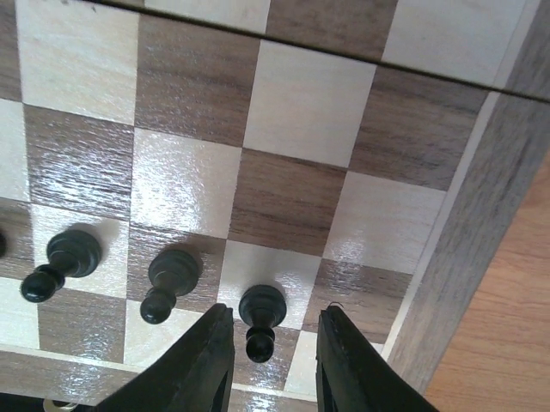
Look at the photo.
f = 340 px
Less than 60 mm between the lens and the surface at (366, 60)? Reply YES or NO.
NO
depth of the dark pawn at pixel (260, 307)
The dark pawn at pixel (260, 307) lies at roughly 106 mm from the camera.
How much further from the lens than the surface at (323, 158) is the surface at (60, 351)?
From the viewpoint, the surface at (60, 351) is farther than the surface at (323, 158) by approximately 27 mm.
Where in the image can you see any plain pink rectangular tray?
I don't see any plain pink rectangular tray in this image.
